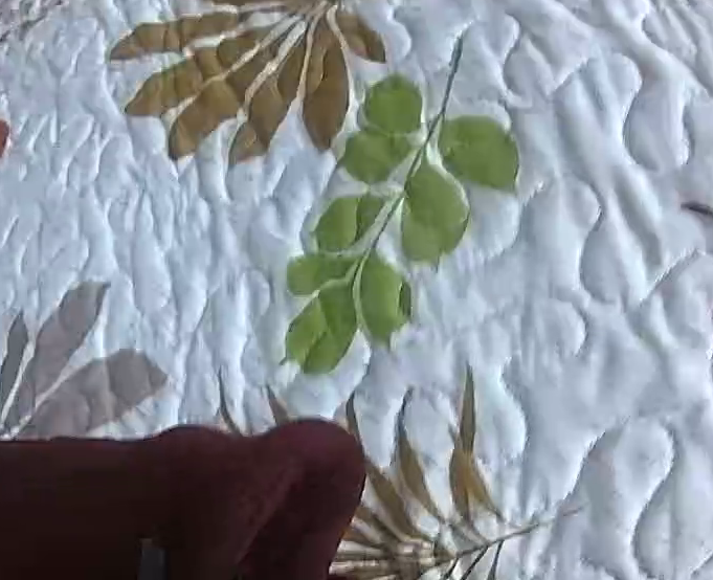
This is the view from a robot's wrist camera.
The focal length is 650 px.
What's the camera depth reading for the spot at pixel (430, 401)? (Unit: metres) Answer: 0.163 m
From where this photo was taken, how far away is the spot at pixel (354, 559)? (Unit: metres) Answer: 0.154 m
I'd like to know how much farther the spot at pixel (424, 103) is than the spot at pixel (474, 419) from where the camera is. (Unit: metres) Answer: 0.041 m
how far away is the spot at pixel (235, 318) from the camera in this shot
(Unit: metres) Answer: 0.196 m
